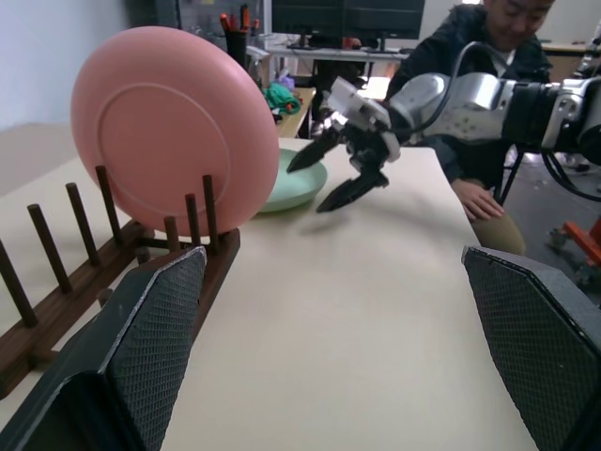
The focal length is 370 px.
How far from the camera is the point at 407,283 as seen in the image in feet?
1.130

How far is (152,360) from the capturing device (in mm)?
69

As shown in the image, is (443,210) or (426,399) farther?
(443,210)

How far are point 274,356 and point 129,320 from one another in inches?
8.62

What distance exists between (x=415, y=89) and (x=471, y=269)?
38.3cm

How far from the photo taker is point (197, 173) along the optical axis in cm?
32.0

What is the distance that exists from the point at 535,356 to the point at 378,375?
0.657 feet

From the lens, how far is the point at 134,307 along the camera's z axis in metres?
0.065

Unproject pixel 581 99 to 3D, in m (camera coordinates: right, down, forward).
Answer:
(0.266, -0.121, 0.347)

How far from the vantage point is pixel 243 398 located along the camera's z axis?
0.237 m

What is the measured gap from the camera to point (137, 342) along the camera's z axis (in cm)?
6.4

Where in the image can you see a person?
[485,58]

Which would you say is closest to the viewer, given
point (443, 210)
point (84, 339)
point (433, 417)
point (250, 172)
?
point (84, 339)

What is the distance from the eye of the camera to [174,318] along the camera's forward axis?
0.263ft

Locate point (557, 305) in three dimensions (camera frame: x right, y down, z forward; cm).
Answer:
(4.7, 1.5, 6.7)

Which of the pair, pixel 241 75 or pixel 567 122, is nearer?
pixel 241 75

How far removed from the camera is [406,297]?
0.327 m
